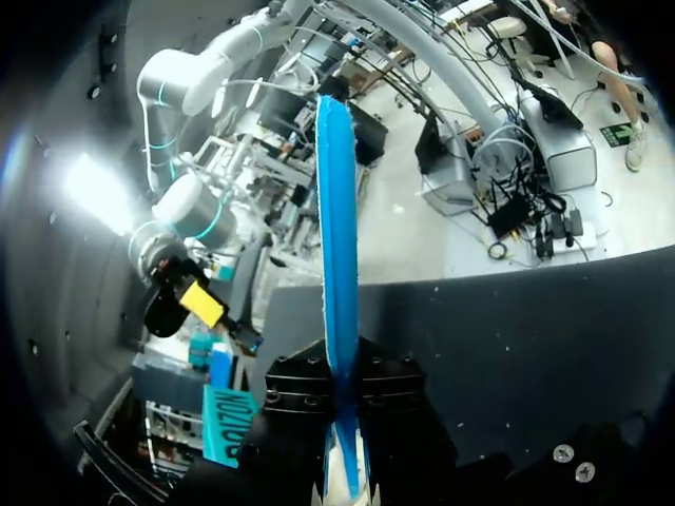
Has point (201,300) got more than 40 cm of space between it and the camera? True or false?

False.

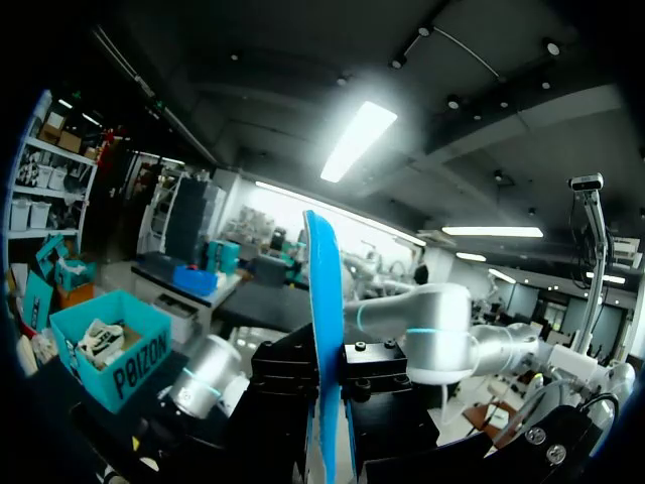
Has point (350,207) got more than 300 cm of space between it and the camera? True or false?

True.

